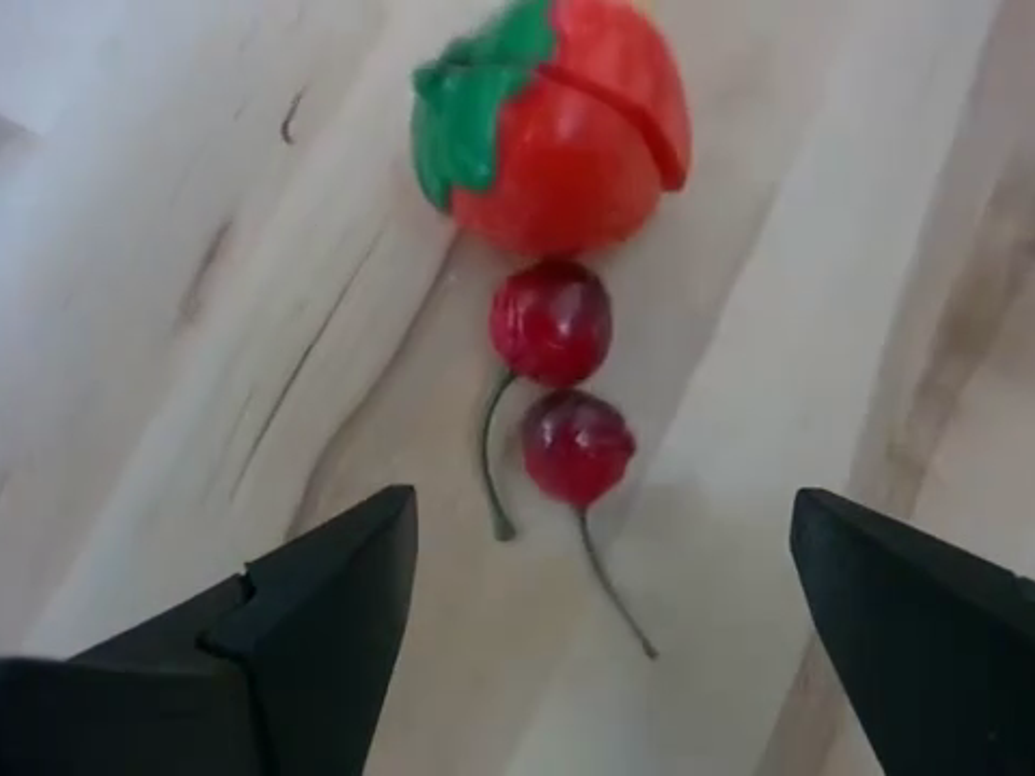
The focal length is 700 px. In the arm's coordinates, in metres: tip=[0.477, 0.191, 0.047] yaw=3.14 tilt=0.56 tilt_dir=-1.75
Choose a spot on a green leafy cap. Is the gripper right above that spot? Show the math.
Green leafy cap: pixel (462, 113)
Going straight down, the gripper lands at: (583, 521)
Gap right in the picture ≈ -0.024 m
Gap up in the picture ≈ 0.060 m
Picture right, in the arm's axes = (cos(yaw), sin(yaw)) = (cos(3.14), sin(3.14)) = (-1.000, 0.002)
Picture up, in the arm's axes = (-sin(yaw), cos(yaw)) = (-0.002, -1.000)
Move = gap right × picture right + gap up × picture up = -0.024 × (-1.000, 0.002) + 0.060 × (-0.002, -1.000) = (0.024, -0.060) m
Goal = tip + move = (0.477, 0.191) + (0.024, -0.060) = (0.501, 0.131) m
Length of the move = √(0.024² + (-0.060)²) = 0.065 m
Lined up (within 0.02 m)? 0.065 ≥ 0.02, so no
